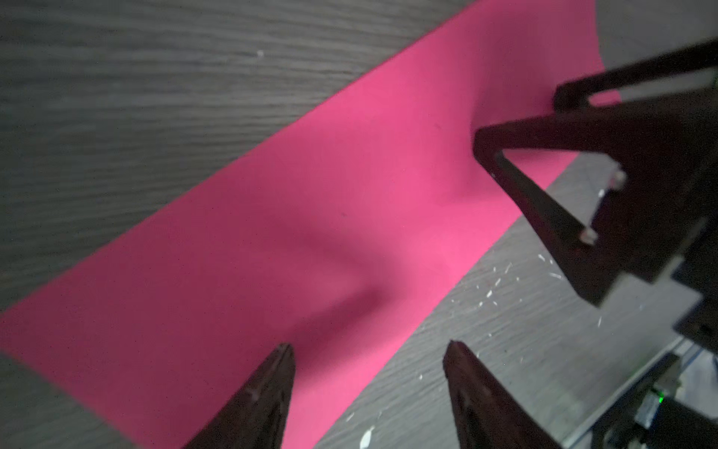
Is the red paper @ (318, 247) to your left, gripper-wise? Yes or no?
yes
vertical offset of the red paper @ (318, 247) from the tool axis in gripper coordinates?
up 3.3 cm
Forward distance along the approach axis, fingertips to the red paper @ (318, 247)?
2.2 cm
